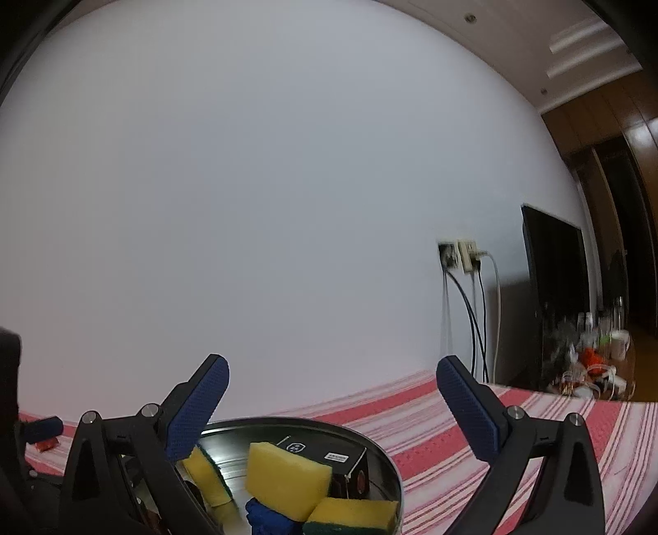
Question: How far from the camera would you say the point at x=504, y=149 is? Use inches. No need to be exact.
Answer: About 31 inches

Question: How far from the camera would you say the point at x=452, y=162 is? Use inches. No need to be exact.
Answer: About 25 inches

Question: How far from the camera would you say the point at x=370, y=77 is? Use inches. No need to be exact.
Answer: About 22 inches

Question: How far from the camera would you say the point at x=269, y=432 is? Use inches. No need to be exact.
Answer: About 10 inches

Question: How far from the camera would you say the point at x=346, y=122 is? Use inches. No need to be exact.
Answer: About 21 inches

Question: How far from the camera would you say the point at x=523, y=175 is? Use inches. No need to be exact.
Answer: About 32 inches

